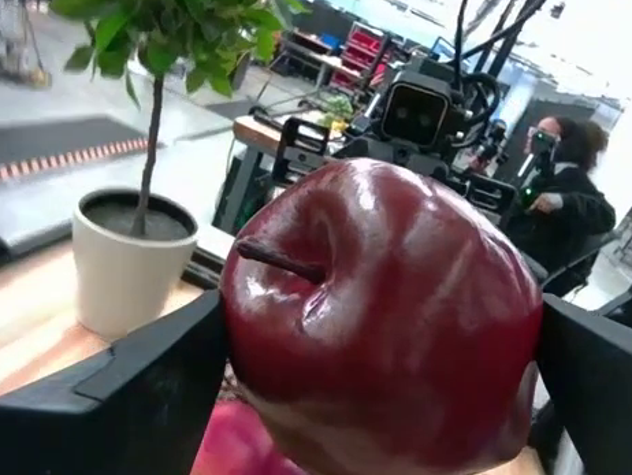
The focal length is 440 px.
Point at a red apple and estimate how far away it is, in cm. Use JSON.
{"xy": [380, 290], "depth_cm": 8.1}
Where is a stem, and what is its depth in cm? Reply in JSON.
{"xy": [253, 249], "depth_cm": 9.5}
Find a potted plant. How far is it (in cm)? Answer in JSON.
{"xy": [199, 26], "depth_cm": 35.2}
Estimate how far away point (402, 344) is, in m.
0.080
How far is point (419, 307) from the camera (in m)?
0.081
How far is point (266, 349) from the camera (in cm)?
8.7
